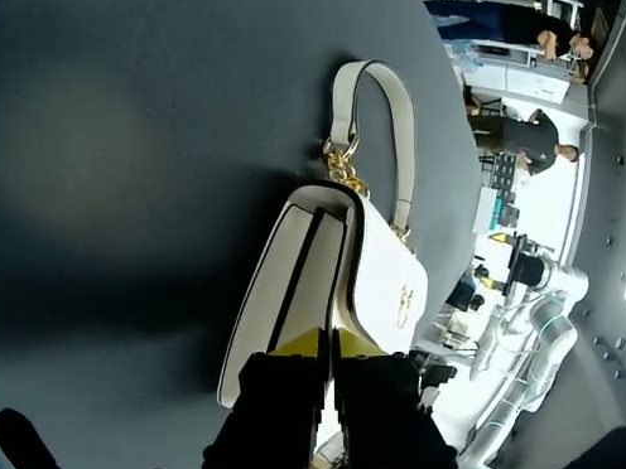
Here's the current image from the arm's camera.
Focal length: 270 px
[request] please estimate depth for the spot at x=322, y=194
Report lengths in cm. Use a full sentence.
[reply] From the viewpoint of this photo, the spot at x=322, y=194 is 13.1 centimeters away.
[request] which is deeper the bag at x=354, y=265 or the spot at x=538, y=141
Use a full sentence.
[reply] Seen from the camera, of the bag at x=354, y=265 and the spot at x=538, y=141 the further one is the spot at x=538, y=141.
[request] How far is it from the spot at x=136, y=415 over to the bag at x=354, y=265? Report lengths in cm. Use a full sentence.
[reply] The Euclidean distance from the spot at x=136, y=415 to the bag at x=354, y=265 measures 14.4 centimeters.
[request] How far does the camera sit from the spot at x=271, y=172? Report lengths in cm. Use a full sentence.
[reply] The distance from the camera to the spot at x=271, y=172 is 13.5 centimeters.
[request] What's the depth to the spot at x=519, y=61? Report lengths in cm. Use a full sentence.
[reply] The spot at x=519, y=61 sits 251.3 centimeters from the camera.
